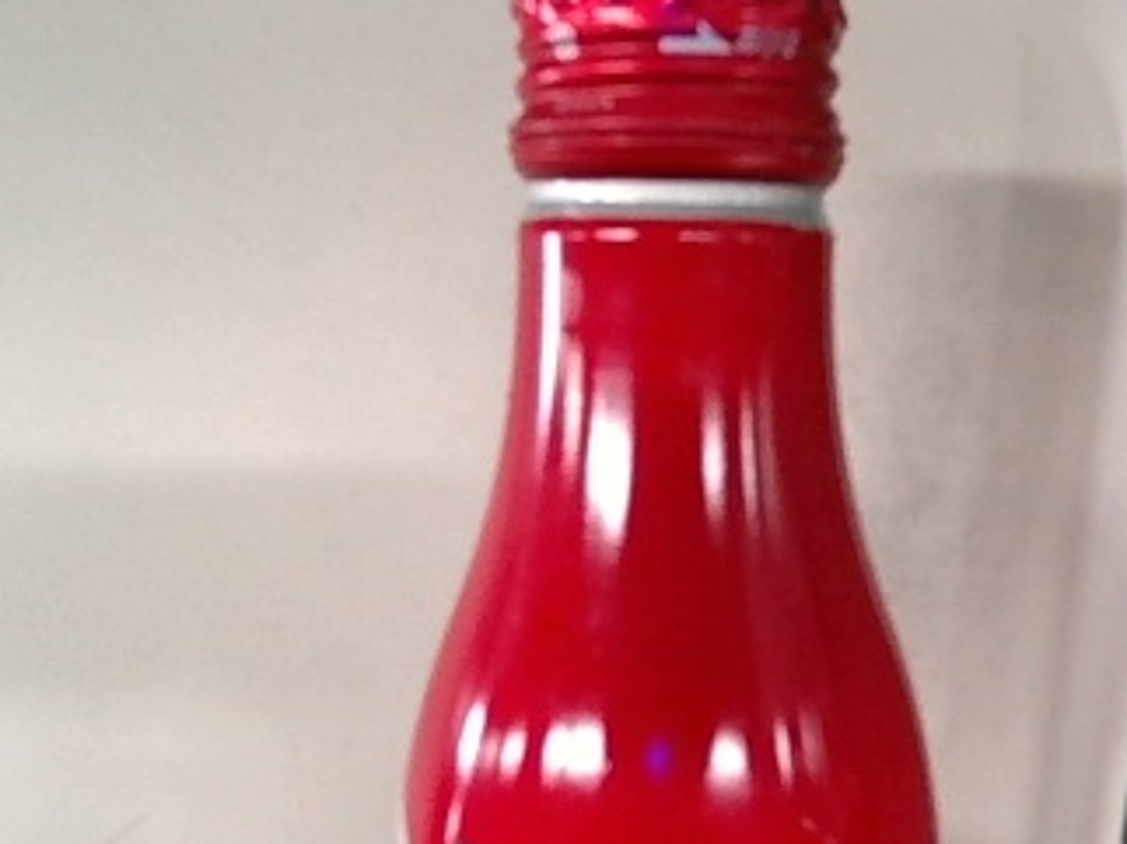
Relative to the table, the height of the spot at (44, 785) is 0.0 inches.
